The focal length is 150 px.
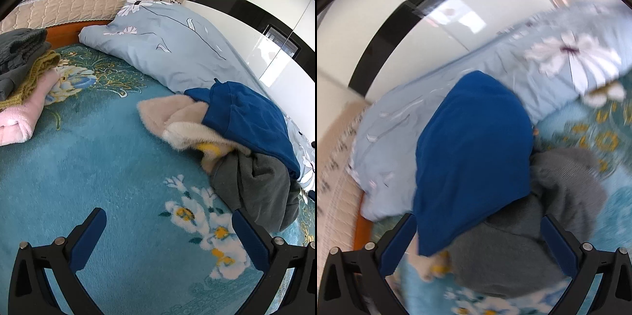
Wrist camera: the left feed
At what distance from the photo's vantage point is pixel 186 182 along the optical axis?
0.226 metres

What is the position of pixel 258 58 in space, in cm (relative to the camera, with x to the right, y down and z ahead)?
(92.3, -97.3, 93.8)

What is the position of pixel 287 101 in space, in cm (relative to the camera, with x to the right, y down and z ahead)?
(129.4, -60.9, 99.4)

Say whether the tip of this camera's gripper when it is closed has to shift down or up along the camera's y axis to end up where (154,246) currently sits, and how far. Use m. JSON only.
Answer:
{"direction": "down", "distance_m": 0.062}

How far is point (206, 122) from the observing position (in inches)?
9.40

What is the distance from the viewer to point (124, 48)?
1.310 ft

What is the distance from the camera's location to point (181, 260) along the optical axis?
15.1cm

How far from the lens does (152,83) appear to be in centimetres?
39.6

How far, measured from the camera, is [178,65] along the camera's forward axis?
0.403 meters

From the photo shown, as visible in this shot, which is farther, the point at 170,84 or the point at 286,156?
the point at 170,84

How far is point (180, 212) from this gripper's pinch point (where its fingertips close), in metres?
0.075

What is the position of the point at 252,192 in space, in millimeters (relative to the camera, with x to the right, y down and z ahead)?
(147, 52, 194)

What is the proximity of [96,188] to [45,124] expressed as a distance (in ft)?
0.523

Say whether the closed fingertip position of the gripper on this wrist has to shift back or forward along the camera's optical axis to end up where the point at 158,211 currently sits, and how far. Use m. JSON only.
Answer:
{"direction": "forward", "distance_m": 0.057}

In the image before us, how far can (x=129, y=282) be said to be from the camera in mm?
118

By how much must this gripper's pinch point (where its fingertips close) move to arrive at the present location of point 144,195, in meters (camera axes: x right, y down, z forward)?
(-0.027, 0.006, 0.065)

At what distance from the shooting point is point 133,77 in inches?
15.47

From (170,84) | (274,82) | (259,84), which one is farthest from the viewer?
(274,82)

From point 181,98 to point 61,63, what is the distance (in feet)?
1.382

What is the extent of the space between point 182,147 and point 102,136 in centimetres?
12.8

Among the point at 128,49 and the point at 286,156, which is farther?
the point at 128,49

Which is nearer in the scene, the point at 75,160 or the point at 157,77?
the point at 75,160

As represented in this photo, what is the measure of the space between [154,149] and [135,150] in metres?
0.032

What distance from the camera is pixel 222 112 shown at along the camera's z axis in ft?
0.843

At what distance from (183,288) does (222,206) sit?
0.143 metres

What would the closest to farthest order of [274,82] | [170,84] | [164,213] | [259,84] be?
[164,213] → [170,84] → [259,84] → [274,82]

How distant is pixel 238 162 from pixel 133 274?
0.233m
